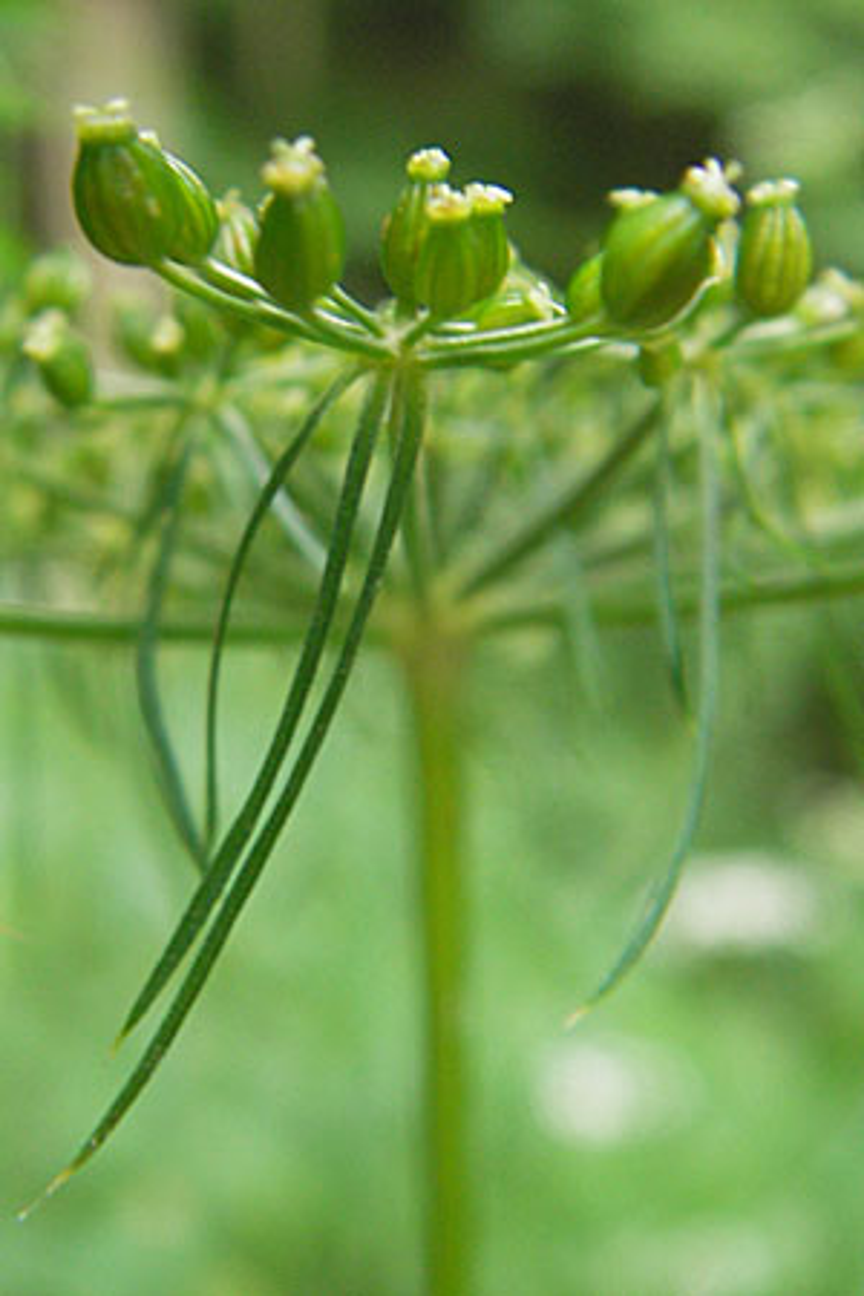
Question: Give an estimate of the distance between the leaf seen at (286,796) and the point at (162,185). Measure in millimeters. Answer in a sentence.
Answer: It's about 11 millimetres.

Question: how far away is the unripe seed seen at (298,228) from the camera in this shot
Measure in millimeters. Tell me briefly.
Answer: Around 42 millimetres.

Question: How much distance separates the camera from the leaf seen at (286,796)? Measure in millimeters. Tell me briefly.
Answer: About 43 millimetres from the camera.

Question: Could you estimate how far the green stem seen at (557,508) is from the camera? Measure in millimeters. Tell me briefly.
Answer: About 61 millimetres from the camera.

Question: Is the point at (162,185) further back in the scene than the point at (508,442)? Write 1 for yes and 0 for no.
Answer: 0

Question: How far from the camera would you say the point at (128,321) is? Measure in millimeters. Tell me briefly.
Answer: About 62 millimetres from the camera.

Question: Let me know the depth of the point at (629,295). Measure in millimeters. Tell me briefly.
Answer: Around 44 millimetres.

